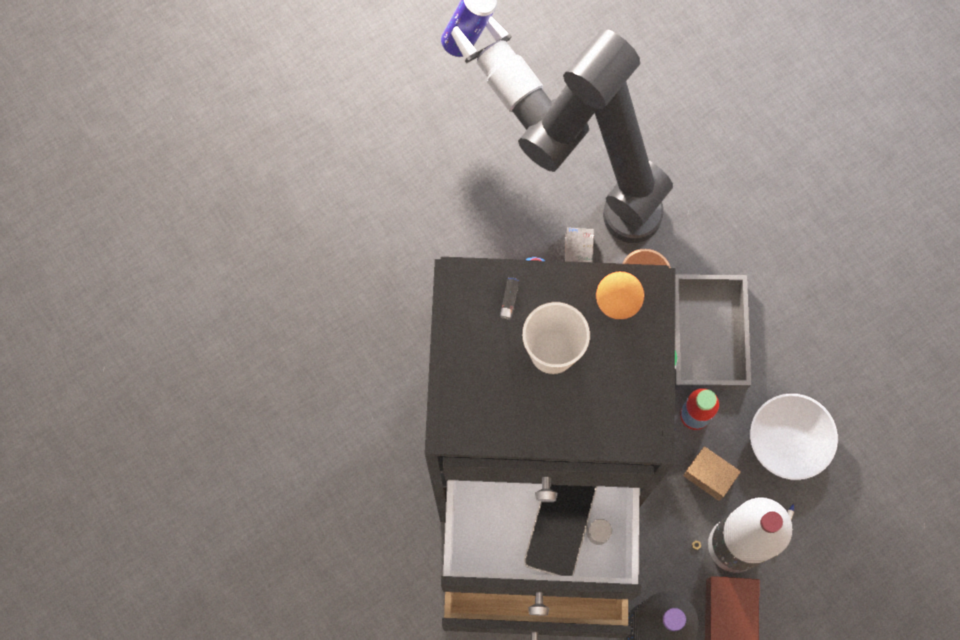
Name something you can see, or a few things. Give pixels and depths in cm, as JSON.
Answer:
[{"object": "bottle", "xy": [750, 535], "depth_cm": 207.1}]

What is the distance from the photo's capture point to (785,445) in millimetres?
2367

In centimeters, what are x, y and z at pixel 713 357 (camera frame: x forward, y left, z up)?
(240.8, -39.2, -6.3)

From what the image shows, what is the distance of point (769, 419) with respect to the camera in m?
2.372

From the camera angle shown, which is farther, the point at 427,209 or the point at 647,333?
the point at 427,209

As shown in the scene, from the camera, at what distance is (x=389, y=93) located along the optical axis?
2.537 m

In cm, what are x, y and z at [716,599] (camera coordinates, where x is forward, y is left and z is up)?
(224.8, -37.1, -43.8)

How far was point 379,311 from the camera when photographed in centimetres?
243.3

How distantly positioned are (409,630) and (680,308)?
2.296 feet

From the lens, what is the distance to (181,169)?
250.0 cm

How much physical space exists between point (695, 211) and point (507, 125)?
36.1 cm

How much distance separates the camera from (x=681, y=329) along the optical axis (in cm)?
242.0

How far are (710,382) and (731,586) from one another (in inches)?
13.13

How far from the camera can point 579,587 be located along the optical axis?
1.809 metres

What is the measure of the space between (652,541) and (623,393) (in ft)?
2.205

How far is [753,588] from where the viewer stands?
2.252 metres

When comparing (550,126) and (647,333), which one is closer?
(647,333)

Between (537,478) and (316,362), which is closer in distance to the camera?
(537,478)
